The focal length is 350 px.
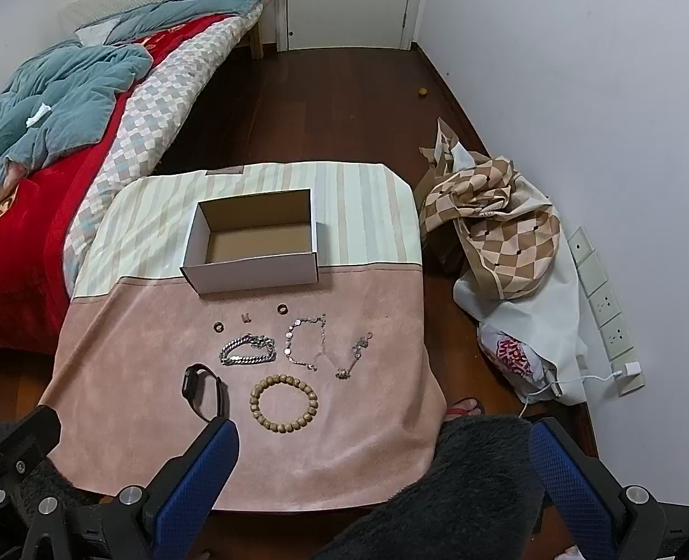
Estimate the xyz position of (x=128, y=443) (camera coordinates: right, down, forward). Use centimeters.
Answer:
(-29.5, 20.2, 35.5)

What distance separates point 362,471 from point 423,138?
1433 millimetres

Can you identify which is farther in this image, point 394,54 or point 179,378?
point 394,54

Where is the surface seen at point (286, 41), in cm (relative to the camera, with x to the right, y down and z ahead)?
(-45.6, -169.8, 200.7)

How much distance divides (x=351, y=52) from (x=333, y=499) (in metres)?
2.49

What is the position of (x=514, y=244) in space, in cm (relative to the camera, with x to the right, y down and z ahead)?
(43.4, -10.2, 81.7)

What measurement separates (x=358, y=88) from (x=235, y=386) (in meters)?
1.76

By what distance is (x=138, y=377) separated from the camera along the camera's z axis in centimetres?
40.3

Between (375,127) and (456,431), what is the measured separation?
1427mm

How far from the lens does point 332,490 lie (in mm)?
335

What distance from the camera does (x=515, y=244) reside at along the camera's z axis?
0.82 metres

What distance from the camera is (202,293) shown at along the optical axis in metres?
0.47

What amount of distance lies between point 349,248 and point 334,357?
0.561 feet

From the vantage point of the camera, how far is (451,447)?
0.33 m

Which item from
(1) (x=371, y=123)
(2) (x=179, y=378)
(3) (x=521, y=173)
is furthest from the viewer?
(1) (x=371, y=123)

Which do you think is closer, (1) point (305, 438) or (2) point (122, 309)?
(1) point (305, 438)

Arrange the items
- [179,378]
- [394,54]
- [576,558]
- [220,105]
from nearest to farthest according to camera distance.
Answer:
[179,378], [576,558], [220,105], [394,54]

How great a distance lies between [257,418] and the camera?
37.9cm

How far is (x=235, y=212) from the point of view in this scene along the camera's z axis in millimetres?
506

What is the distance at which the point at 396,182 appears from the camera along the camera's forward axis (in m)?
0.58

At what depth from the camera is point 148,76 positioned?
866 mm

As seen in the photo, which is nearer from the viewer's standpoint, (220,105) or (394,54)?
(220,105)

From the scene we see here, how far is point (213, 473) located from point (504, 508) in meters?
0.28
